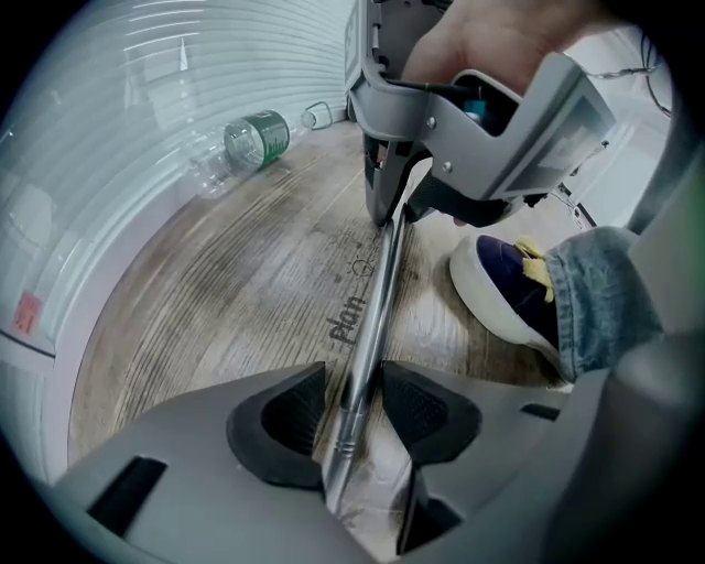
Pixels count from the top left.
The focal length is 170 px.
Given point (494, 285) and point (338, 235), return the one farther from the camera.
Point (338, 235)
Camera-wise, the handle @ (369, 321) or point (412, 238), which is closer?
The handle @ (369, 321)
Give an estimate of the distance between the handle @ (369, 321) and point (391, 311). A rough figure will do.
Roughly 2 cm
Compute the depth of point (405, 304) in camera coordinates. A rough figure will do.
Roughly 14 cm
